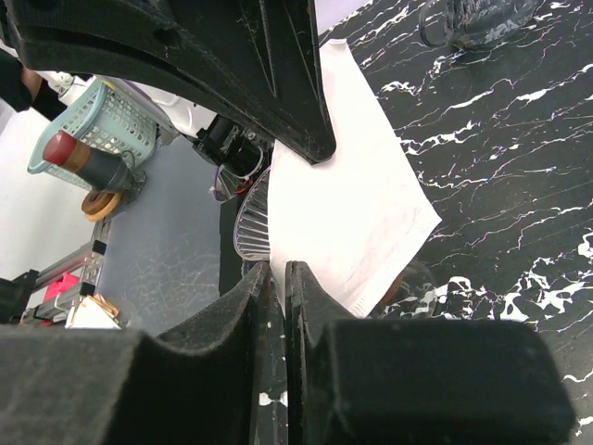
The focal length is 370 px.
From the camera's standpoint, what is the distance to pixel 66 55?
12.1 cm

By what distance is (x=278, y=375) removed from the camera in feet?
1.422

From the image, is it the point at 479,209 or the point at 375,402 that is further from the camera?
the point at 479,209

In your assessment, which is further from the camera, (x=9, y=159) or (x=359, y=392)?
(x=9, y=159)

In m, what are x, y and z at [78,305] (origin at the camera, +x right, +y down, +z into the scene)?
(-0.460, 0.167, 0.759)

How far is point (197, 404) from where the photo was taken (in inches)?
2.04

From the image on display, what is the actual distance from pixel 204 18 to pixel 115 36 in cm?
3.1

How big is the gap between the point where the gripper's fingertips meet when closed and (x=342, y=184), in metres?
0.052

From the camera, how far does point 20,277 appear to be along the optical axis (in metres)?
0.959

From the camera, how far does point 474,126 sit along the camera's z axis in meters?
0.429

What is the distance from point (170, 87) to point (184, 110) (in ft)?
1.219

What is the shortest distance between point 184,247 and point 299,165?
54.1 centimetres

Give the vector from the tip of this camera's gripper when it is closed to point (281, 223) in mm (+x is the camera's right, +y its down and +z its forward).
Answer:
(1, -18, 15)

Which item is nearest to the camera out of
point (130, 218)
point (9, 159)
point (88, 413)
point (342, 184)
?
point (88, 413)

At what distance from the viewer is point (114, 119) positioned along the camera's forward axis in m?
0.832

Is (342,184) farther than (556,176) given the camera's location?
No

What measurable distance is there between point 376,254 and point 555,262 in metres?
0.237

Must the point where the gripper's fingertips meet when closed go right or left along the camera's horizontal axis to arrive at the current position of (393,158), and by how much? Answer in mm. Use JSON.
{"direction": "right", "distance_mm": 55}

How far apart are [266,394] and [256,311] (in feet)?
1.231

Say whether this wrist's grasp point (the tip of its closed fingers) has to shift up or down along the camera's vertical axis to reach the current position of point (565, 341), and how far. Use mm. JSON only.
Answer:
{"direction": "down", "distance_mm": 77}

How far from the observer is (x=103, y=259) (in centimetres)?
83.5

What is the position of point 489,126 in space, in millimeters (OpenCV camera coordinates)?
(223, -115, 418)

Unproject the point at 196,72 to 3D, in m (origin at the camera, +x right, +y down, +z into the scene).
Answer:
(-0.036, -0.054, 0.129)

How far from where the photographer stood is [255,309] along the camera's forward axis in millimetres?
99

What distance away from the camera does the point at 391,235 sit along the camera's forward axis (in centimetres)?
18.4

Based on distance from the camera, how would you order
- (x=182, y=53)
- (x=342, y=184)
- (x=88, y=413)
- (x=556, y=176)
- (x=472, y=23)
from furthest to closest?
1. (x=472, y=23)
2. (x=556, y=176)
3. (x=342, y=184)
4. (x=182, y=53)
5. (x=88, y=413)

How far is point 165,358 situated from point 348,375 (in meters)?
0.019
